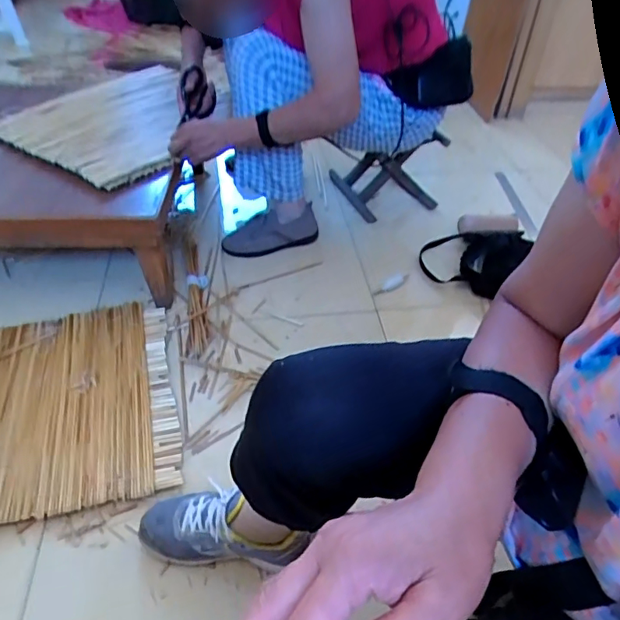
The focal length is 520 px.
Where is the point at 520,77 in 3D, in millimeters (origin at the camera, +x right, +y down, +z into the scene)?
(738, -815, 1812)

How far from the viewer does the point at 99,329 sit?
976 millimetres

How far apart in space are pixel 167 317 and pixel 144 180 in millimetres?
266

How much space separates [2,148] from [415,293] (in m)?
0.874

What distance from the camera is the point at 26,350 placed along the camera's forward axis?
932 millimetres

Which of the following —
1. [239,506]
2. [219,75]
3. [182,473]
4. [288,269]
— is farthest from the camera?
[219,75]

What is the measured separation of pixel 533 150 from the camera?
1786 mm

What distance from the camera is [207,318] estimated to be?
3.313 ft

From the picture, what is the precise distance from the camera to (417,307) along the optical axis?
3.652 feet

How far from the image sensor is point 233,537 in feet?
2.113

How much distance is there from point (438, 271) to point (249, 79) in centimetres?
61.4

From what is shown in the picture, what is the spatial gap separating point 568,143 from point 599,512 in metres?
1.835

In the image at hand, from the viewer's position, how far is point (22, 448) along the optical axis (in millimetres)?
763

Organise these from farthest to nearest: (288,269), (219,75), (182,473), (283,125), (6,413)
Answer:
1. (219,75)
2. (288,269)
3. (283,125)
4. (6,413)
5. (182,473)

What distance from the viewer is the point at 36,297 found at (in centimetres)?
114.6

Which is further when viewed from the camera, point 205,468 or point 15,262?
point 15,262

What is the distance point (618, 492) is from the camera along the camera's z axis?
299 millimetres

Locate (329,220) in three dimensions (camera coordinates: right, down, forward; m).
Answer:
(0.056, -0.252, 1.450)

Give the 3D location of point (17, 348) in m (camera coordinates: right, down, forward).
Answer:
(-0.523, 0.069, 0.925)

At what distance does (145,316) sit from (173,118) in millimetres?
449

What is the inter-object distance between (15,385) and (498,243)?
102.2 centimetres

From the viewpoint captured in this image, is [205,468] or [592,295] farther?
[205,468]

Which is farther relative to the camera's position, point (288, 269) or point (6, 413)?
point (288, 269)
